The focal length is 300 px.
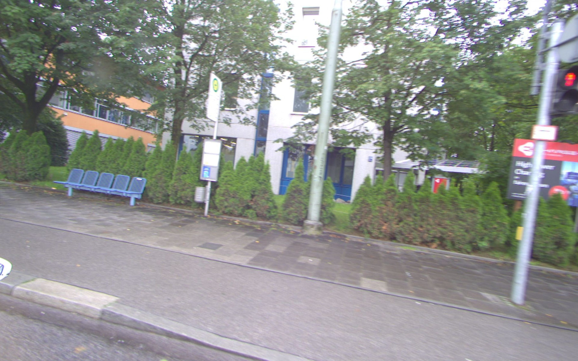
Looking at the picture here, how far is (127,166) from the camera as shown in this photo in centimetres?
848

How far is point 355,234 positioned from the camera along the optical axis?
23.3ft

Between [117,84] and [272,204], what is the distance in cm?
533

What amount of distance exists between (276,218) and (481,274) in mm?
4596

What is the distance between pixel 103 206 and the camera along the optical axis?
7853 mm

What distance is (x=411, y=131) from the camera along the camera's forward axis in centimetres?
726

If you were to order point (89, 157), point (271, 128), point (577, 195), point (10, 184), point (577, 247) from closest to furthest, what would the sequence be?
point (577, 247), point (577, 195), point (89, 157), point (10, 184), point (271, 128)

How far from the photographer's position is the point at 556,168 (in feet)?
23.0

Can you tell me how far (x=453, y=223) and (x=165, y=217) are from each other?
22.2ft

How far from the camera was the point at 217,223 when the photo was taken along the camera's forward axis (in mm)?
7315

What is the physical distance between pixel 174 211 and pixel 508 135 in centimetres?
1045

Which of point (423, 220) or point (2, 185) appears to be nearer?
point (423, 220)

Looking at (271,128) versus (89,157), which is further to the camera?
(271,128)

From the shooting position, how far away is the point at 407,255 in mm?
6249

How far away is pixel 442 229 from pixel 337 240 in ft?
7.68

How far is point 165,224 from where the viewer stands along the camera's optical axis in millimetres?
6594

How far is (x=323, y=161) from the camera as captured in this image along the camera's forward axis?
701 cm

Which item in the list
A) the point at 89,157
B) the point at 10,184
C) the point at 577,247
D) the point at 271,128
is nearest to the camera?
the point at 577,247

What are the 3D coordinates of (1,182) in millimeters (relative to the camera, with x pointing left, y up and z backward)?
(9391, 198, -9648)

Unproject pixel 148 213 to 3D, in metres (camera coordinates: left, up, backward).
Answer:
(3.57, -0.61, -7.47)

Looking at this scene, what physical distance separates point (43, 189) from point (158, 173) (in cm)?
428

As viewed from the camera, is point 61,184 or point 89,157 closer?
point 89,157

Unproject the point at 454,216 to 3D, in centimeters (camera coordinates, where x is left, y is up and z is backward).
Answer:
(-357, -58, -648)
